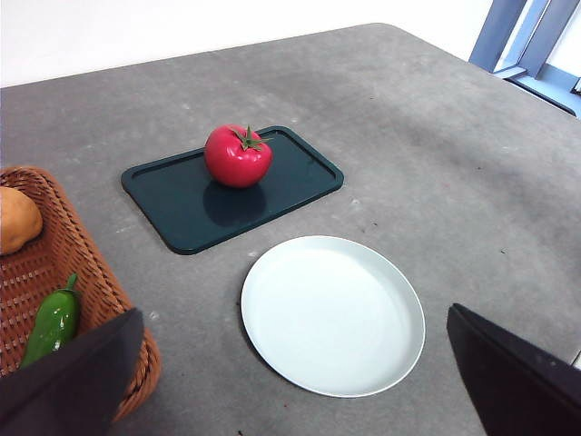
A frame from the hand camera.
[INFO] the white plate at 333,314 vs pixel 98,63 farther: pixel 98,63
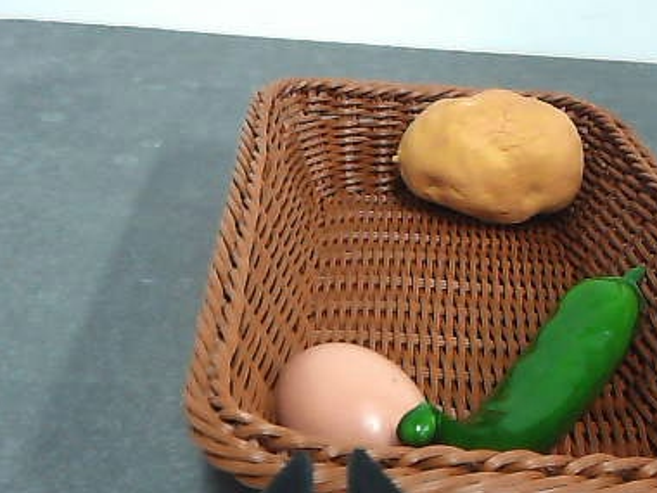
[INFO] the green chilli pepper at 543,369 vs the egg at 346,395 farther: green chilli pepper
